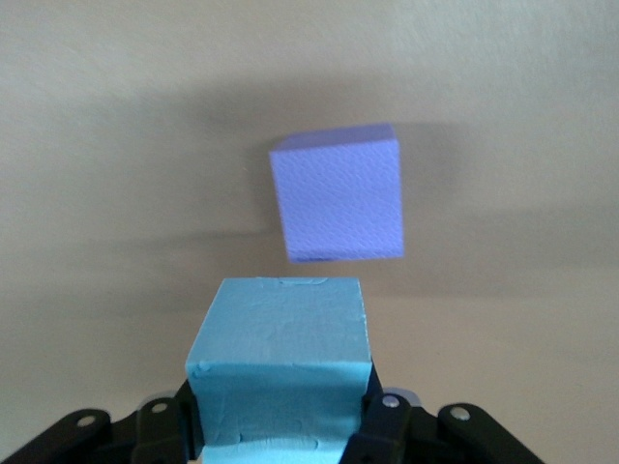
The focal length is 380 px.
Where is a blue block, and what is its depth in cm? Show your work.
Position in the image: (336, 176)
Edge pixels: (277, 196), (399, 190)
Apparent size = sqrt((399 - 277)^2 + (196 - 190)^2) = 122 px
Actual size ≈ 5.7 cm
Distance = focal length * actual size / apparent size = 380 * 5.7 / 122 = 17.8 cm
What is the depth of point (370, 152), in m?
0.17
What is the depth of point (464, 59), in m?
0.19
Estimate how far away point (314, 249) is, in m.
0.19
